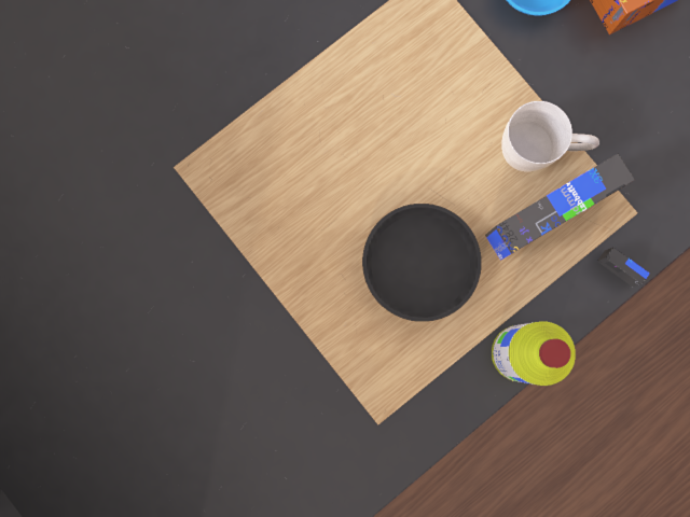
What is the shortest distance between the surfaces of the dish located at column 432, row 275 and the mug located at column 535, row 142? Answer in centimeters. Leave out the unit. 9.3
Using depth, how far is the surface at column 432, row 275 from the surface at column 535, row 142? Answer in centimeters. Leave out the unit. 21.5
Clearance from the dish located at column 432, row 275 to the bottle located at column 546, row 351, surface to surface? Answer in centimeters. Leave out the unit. 5.8
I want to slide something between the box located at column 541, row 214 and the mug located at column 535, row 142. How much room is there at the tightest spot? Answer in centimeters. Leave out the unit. 2.1
